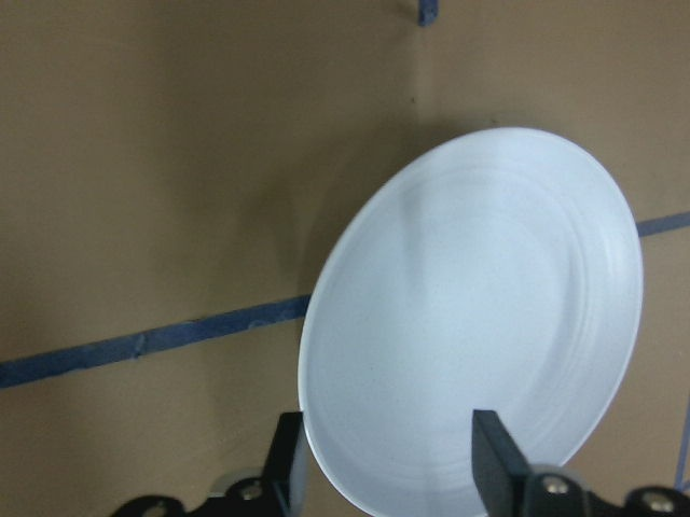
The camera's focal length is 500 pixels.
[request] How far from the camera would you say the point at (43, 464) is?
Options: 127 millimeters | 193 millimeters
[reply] 193 millimeters
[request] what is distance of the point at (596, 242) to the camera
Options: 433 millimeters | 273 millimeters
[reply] 273 millimeters
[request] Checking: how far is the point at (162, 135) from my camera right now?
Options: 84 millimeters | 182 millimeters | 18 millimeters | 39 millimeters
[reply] 182 millimeters
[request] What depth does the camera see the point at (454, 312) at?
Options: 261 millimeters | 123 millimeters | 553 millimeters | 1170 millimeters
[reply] 261 millimeters
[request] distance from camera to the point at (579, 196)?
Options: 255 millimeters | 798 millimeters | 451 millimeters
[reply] 255 millimeters
